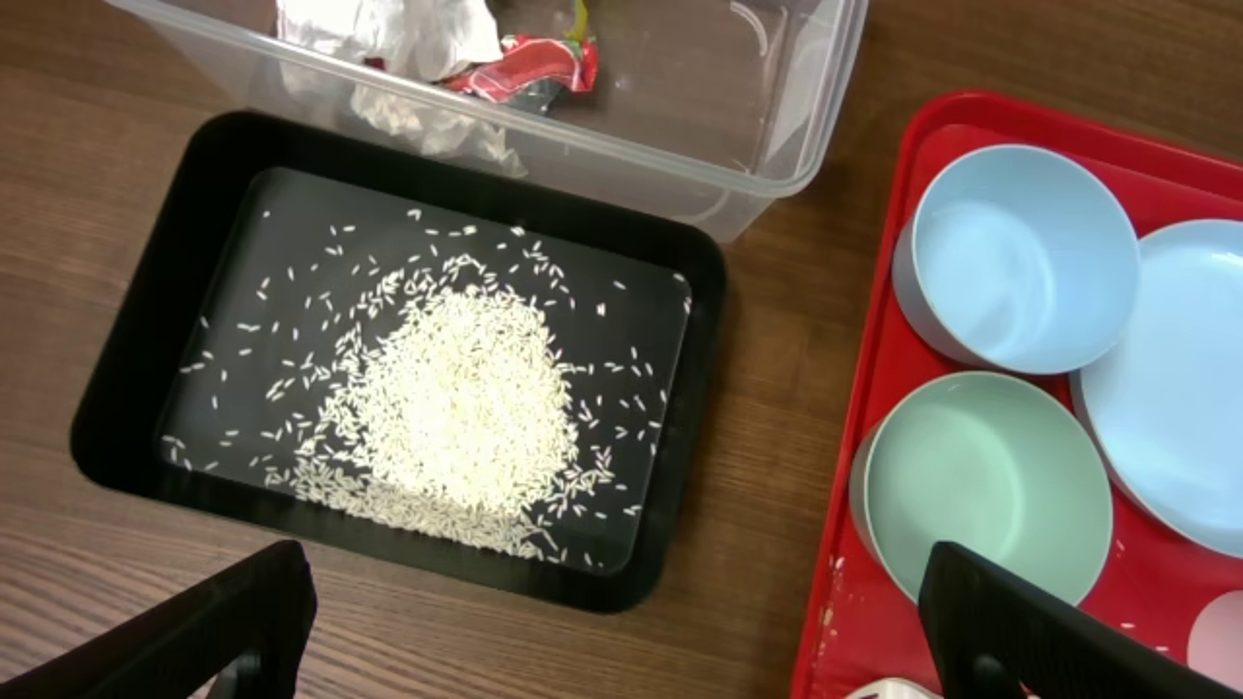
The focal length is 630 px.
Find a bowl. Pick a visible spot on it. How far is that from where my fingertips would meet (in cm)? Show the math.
Where the fingertips would meet: pixel (616, 574), depth ≈ 9.5 cm
Bowl: pixel (1016, 253), depth ≈ 36.1 cm
Forward = object depth - fingertip depth = 36.1 - 9.5 = 26.6 cm
Right of the fingertips ≈ 22.8 cm
Down from the fingertips ≈ -9.1 cm
Distance = √(forward² + right² + down²) = √(26.6² + 22.8² + (-9.1)²) = 36.2 cm
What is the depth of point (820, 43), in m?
0.298
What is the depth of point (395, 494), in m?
0.318
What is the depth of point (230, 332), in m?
0.328
